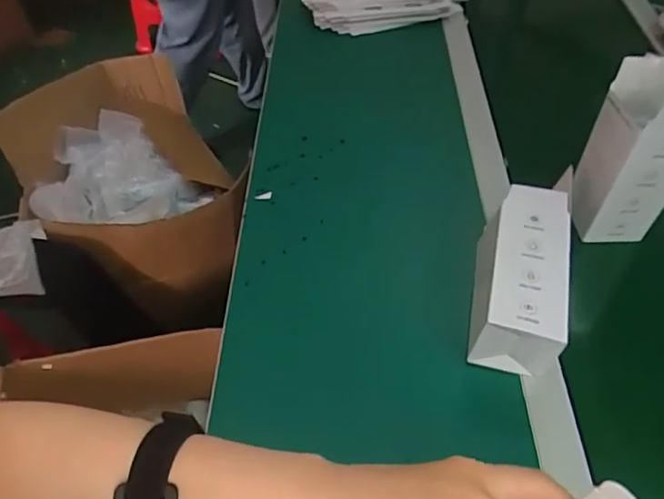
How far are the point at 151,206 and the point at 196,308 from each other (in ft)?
0.816

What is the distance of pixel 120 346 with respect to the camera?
1.038 metres

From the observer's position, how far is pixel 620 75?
577 mm

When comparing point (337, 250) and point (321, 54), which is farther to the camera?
point (321, 54)

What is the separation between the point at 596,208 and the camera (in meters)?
0.621

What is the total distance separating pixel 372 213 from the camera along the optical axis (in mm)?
680

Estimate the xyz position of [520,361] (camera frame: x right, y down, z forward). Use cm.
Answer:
(18.2, 10.8, 53.4)

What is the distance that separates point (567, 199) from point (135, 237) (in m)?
0.754

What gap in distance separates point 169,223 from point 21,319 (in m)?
0.381

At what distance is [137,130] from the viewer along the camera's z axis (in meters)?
1.327

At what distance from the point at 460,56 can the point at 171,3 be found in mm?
913

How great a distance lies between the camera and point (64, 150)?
129.7cm

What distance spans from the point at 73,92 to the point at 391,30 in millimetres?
746

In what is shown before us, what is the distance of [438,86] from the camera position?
104.3cm

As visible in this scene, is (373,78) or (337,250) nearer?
(337,250)

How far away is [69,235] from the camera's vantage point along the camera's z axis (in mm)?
1013

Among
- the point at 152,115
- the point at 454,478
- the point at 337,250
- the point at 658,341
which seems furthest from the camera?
the point at 152,115

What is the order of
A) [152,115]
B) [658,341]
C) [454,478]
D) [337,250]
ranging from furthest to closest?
[152,115] > [658,341] > [337,250] > [454,478]

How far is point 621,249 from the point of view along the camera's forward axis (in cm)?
71.9

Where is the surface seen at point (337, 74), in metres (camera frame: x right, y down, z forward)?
(0.010, -0.334, 1.054)

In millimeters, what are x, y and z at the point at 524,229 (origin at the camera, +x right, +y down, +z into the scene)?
(201, -20, 576)

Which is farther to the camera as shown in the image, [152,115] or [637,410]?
[152,115]

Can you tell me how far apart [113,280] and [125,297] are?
4.2 centimetres
